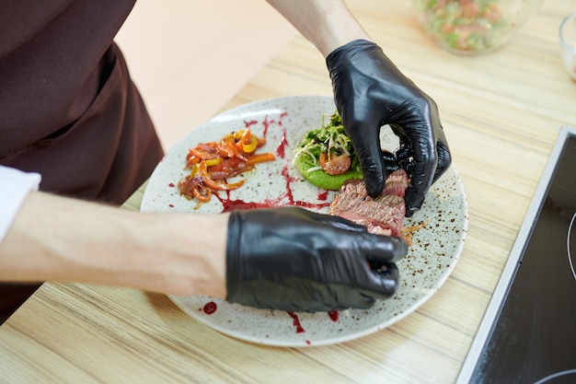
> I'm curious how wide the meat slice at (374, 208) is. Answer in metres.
0.072 m
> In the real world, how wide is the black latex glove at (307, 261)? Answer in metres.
0.081 m
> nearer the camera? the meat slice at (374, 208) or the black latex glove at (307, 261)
the black latex glove
